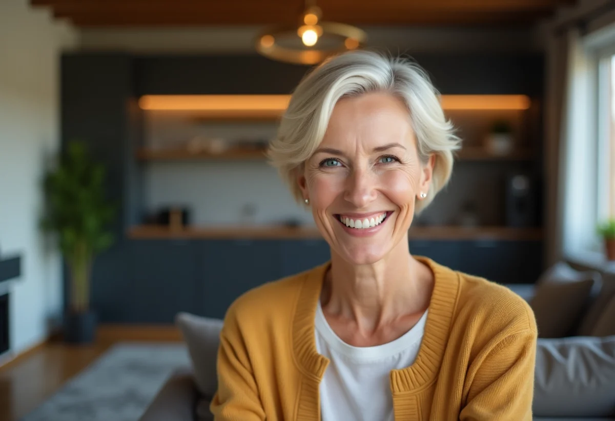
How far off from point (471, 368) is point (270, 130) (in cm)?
511

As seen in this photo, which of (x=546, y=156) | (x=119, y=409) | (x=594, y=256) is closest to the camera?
(x=119, y=409)

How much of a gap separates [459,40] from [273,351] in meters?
5.26

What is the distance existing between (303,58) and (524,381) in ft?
8.92

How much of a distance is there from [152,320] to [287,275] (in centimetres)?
134

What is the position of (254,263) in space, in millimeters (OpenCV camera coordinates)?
(-489, 497, 5504)

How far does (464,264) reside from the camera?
5.38 meters

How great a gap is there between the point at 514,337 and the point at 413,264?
333 mm

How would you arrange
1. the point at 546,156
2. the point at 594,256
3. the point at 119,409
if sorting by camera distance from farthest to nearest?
the point at 546,156 > the point at 594,256 > the point at 119,409

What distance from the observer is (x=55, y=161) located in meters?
5.46

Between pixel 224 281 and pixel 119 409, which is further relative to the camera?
pixel 224 281

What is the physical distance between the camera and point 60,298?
559 centimetres

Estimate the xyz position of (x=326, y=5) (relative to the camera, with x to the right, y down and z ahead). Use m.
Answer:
(0.16, -1.73, 4.98)

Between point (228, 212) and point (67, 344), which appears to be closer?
point (67, 344)

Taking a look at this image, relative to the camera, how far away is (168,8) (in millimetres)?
5105

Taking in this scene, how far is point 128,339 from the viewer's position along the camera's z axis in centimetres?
552

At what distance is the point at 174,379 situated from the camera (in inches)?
79.7

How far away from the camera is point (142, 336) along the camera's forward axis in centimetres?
554

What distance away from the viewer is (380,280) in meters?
1.35

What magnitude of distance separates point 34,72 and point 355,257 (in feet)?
15.5

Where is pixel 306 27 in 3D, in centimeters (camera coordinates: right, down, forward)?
(0, -93, 302)

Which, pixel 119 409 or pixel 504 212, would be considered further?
pixel 504 212

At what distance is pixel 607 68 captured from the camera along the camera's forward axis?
4.75 metres
